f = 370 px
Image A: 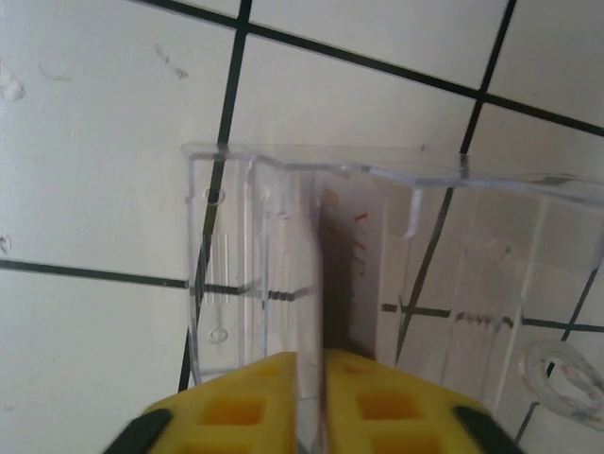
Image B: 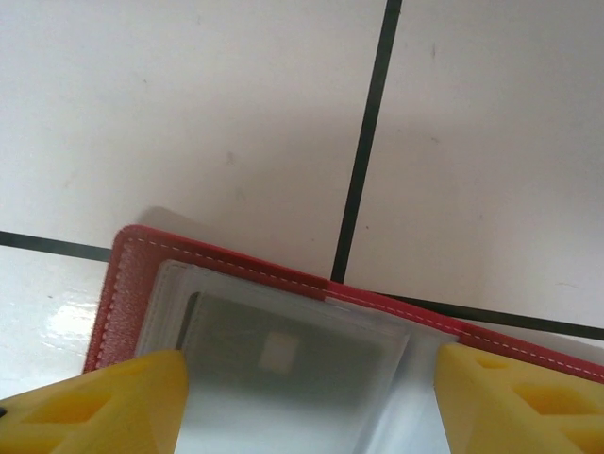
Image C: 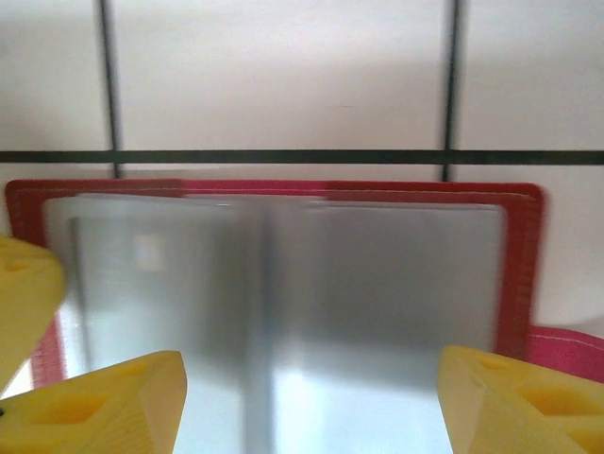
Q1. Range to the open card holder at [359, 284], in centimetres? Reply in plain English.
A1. 10.7 cm.

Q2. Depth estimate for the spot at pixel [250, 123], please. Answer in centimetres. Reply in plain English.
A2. 10.8 cm, roughly.

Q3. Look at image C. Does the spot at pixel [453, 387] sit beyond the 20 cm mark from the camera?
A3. No

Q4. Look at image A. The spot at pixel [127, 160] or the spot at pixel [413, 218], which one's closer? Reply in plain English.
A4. Pretty sure it's the spot at pixel [127, 160].

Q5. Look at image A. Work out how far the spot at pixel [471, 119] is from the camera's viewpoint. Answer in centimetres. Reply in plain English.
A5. It's about 15.6 cm away.

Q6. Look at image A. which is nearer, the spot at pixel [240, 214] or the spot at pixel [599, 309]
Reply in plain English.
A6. The spot at pixel [240, 214] is nearer the lens.

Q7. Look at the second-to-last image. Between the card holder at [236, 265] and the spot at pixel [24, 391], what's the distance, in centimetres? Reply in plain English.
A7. ~7.5 cm

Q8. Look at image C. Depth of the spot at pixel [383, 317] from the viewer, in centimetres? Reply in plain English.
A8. Looks like 10.8 cm.

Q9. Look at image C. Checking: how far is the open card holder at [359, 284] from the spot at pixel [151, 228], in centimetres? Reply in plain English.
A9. About 6.3 cm apart.

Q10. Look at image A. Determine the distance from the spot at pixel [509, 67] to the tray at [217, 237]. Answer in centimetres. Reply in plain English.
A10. Looks like 13.9 cm.

